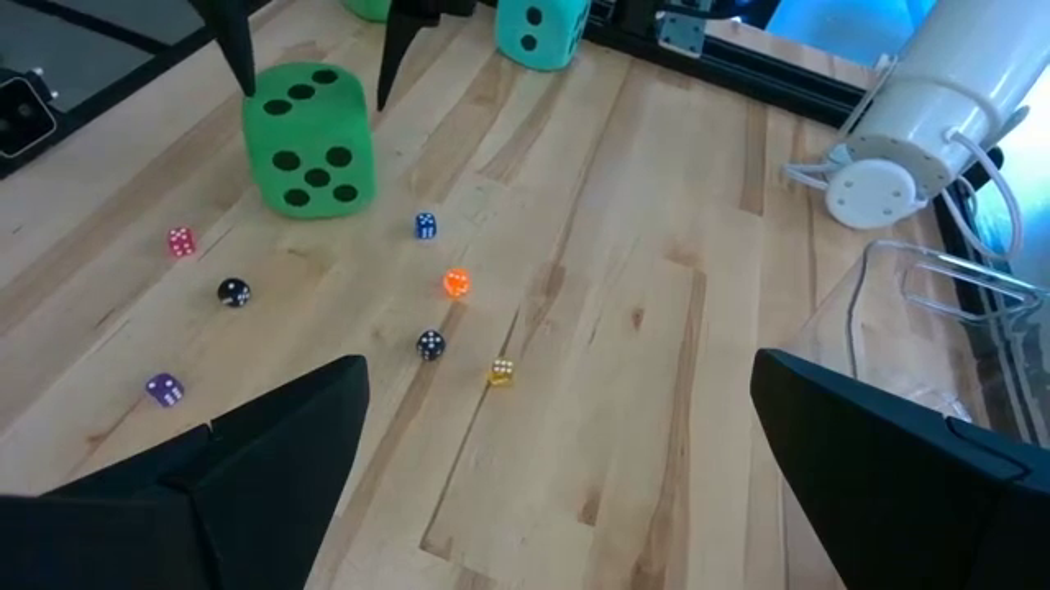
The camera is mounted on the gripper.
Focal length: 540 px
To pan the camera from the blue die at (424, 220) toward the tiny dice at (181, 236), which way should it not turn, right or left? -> right
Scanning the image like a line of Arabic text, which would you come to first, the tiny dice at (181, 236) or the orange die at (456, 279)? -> the orange die
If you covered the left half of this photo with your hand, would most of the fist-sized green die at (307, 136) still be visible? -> no
